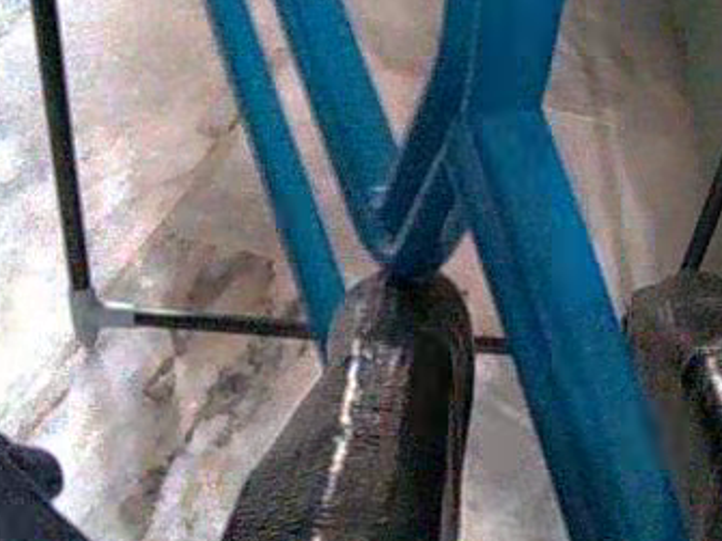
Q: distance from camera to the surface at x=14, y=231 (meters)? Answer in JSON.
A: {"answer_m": 0.88}
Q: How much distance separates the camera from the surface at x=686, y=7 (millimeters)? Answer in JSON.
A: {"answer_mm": 853}
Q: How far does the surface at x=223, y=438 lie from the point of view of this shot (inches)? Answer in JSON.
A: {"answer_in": 31}
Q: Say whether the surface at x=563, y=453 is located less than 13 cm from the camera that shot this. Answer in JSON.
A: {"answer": true}
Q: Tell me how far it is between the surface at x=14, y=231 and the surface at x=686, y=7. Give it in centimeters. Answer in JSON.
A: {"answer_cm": 70}
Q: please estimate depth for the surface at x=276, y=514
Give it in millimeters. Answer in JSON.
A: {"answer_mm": 63}
